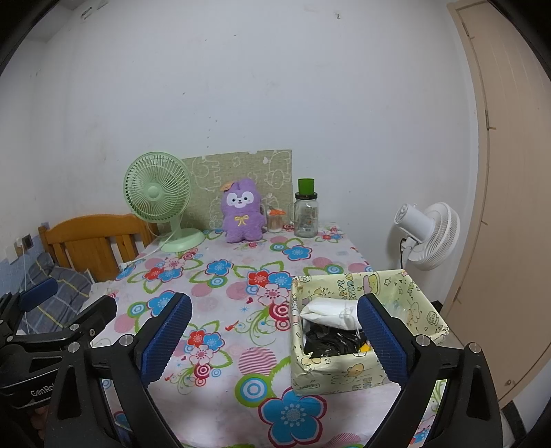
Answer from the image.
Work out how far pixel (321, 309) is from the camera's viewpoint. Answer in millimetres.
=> Approximately 259 mm.
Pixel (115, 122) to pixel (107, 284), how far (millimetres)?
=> Estimated: 654 mm.
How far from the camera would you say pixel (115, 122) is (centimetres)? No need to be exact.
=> Maybe 60 cm.
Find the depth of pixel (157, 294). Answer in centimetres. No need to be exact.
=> Depth: 44 cm.
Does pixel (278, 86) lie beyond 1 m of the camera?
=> no
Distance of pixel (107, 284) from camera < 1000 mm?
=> yes
